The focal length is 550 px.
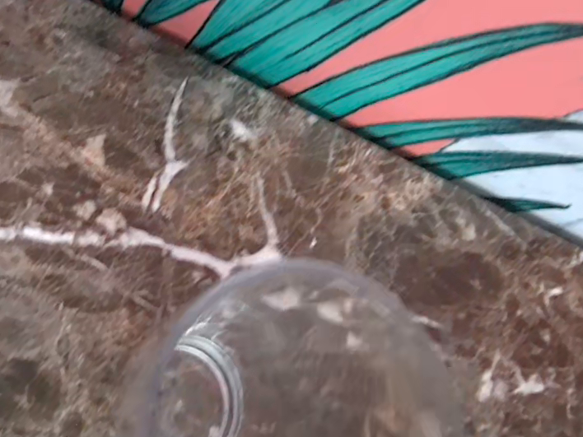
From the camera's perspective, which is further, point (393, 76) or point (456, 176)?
point (456, 176)

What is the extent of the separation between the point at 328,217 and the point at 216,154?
6.9 centimetres

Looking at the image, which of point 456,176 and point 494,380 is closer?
point 494,380

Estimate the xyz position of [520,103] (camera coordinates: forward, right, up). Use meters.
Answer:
(0.302, 0.107, 0.053)

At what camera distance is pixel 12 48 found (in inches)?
10.16

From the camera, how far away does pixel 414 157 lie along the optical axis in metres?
0.354

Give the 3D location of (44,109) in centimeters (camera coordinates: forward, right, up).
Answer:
(25.9, -12.4, 5.1)

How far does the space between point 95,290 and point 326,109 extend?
16.8 cm

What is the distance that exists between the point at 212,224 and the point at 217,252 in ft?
0.045

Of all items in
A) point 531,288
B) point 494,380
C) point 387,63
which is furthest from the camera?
point 531,288

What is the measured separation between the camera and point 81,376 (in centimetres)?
23.9

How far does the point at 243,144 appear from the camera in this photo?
300 mm

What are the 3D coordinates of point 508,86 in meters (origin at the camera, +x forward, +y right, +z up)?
(0.293, 0.098, 0.059)

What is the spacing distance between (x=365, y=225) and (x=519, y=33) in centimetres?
11.1

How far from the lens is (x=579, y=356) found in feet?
1.180

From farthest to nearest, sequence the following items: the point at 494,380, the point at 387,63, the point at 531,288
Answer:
the point at 531,288 > the point at 494,380 > the point at 387,63

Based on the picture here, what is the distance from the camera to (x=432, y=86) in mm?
302

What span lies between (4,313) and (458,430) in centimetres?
23.8

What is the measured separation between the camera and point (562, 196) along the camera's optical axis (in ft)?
1.184

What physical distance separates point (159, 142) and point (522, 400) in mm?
237

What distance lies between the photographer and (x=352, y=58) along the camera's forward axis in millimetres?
296

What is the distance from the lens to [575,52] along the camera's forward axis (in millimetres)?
268
